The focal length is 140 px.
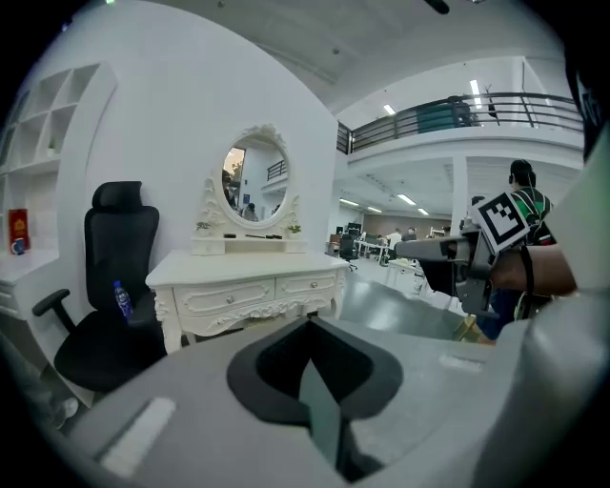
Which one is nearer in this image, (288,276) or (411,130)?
(288,276)

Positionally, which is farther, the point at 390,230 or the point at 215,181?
the point at 390,230

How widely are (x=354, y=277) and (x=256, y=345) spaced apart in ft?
10.928

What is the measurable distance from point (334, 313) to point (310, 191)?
36.29 inches

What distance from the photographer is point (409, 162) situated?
1.985 metres

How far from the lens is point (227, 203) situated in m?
0.763

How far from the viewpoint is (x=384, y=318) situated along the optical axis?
5.256ft

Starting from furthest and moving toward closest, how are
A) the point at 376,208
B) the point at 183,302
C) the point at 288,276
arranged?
the point at 376,208 → the point at 288,276 → the point at 183,302

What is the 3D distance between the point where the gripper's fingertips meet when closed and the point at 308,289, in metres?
0.631

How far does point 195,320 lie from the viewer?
16.23 inches

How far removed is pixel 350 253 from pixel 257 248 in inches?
162.52

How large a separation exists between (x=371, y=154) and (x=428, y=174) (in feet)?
4.552

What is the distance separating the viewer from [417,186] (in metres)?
3.408

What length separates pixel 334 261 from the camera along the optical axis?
0.875 m

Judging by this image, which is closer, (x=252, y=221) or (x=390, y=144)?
(x=252, y=221)

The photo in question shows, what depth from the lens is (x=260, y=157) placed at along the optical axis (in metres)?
0.869

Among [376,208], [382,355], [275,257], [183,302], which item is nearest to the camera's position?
[382,355]

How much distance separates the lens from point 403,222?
5.104m

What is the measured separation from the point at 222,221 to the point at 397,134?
3.538 m

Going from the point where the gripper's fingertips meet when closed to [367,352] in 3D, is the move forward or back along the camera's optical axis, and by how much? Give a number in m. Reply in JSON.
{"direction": "back", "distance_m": 0.053}

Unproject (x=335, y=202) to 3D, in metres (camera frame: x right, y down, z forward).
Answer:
(0.975, -1.436, 4.629)

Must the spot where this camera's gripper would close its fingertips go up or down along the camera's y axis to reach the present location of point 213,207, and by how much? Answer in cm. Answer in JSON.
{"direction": "up", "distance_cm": 27.4}

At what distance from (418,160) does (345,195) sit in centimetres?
314.0

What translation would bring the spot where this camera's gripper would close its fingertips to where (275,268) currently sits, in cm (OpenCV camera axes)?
(-14.0, 4.8, 51.9)

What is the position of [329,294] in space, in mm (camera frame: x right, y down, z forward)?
(138, 289, 811)

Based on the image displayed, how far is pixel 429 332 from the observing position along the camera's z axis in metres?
1.255

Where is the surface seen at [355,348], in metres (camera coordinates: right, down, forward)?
(0.025, 0.051, 0.061)
